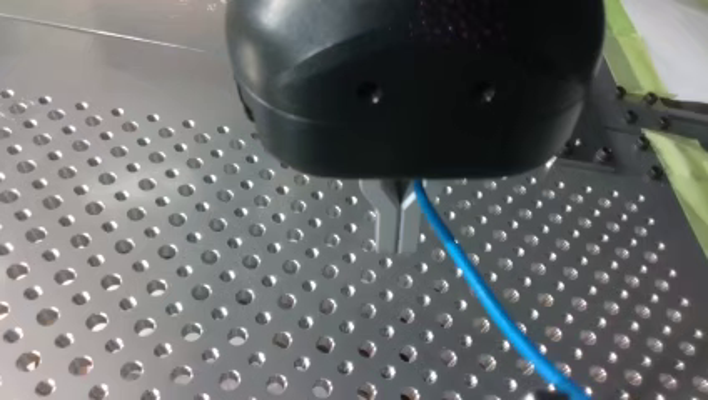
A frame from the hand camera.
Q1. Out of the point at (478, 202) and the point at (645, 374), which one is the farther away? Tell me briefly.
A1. the point at (478, 202)

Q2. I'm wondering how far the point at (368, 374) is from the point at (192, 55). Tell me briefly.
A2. Around 9.4 inches.

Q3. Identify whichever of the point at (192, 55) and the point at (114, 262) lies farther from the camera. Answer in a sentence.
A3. The point at (192, 55) is more distant.

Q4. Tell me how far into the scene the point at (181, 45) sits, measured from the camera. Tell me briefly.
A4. Roughly 13.5 inches.

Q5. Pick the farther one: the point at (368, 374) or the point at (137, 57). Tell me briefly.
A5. Farther: the point at (137, 57)

